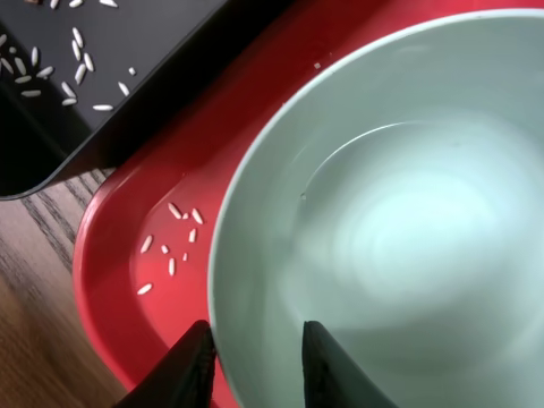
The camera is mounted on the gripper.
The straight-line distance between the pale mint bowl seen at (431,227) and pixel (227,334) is 0.08 m.
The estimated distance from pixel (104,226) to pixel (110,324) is 0.04 m.
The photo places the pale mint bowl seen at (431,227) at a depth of 0.12 m.
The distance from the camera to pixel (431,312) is 0.13 m.
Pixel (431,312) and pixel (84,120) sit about 0.14 m from each other.
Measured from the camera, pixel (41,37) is 0.13 m away.
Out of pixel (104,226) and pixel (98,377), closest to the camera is pixel (104,226).
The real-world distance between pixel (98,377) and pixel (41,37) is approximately 0.13 m.
